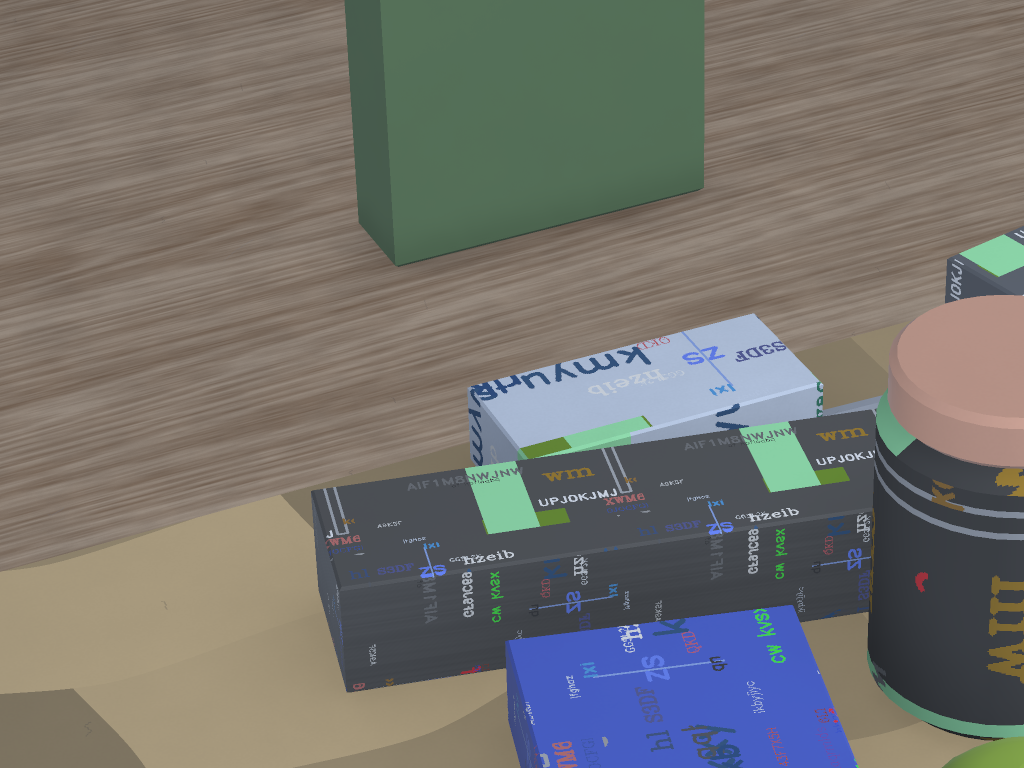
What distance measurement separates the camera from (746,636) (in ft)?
2.71

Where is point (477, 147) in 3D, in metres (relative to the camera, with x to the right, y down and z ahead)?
(-0.025, -0.174, 2.346)

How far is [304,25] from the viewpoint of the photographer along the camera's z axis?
8.922ft

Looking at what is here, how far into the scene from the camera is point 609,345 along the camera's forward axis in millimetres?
2272

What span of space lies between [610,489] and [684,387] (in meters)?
0.07

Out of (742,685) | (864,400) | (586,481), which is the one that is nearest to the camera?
(742,685)

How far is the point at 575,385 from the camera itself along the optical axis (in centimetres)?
93.3

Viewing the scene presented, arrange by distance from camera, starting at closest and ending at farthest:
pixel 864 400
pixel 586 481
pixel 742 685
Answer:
pixel 742 685 < pixel 586 481 < pixel 864 400

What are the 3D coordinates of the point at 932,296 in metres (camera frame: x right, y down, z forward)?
(0.306, -0.064, 2.315)

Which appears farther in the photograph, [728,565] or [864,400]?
[864,400]

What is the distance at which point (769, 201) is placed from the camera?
8.005 feet

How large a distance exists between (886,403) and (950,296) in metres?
0.09

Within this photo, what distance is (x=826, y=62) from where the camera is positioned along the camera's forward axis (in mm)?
2632

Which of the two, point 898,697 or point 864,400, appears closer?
point 898,697

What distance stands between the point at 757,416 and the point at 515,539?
4.19 inches

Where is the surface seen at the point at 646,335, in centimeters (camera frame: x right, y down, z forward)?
(9.6, -3.5, 228.2)

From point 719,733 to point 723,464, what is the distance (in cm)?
10.9

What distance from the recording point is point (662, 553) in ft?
2.80

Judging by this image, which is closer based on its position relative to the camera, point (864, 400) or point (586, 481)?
point (586, 481)

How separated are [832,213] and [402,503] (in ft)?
5.20

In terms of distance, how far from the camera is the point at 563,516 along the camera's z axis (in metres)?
0.86

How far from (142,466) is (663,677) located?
1378 millimetres

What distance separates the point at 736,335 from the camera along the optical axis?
0.95 meters
